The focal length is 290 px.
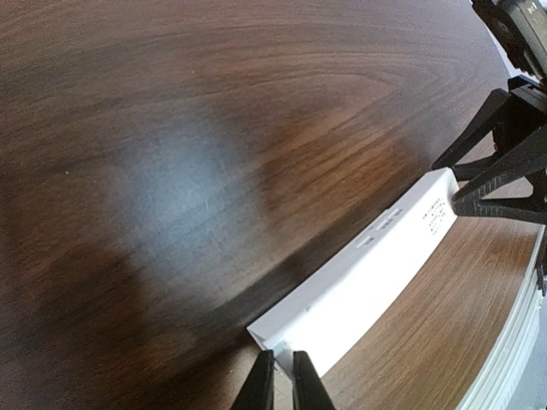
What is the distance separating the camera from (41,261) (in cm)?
8.0

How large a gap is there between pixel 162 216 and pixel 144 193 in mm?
12

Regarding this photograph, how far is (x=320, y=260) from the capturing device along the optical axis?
135 mm

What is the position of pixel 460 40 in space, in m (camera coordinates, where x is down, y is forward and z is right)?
(-0.231, 0.286, 0.240)

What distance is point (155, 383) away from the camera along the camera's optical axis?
0.306 ft

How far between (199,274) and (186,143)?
0.176ft

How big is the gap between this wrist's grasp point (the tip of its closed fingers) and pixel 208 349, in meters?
0.033

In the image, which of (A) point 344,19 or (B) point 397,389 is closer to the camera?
(B) point 397,389

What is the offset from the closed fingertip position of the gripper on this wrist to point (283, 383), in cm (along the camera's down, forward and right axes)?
(2.6, 2.5, 0.0)

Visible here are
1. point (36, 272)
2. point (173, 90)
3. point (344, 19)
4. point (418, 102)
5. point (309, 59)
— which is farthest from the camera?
point (418, 102)

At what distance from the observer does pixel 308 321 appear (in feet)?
0.331

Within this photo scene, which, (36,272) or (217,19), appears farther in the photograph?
(217,19)

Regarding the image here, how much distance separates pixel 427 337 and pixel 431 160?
0.127 meters

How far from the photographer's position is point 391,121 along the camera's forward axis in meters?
0.175

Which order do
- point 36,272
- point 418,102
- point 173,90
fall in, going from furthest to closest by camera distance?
point 418,102, point 173,90, point 36,272

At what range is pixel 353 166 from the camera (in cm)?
15.3

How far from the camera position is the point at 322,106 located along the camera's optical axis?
0.488ft

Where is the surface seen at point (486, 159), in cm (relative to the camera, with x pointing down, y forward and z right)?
(-4.0, 17.4, 15.3)

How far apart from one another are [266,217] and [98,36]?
117mm

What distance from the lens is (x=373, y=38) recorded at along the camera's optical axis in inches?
7.25

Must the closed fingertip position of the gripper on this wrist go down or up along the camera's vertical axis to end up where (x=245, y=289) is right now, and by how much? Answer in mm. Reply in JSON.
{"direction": "up", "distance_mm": 22}

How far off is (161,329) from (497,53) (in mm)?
652

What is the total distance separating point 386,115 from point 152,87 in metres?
0.142

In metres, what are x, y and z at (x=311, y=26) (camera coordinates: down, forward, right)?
(-0.119, 0.156, 0.019)

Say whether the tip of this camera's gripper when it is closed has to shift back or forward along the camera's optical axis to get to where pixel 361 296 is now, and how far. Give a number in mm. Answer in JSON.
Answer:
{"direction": "forward", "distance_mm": 19}

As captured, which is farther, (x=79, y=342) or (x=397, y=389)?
(x=397, y=389)

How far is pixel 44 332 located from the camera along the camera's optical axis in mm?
76
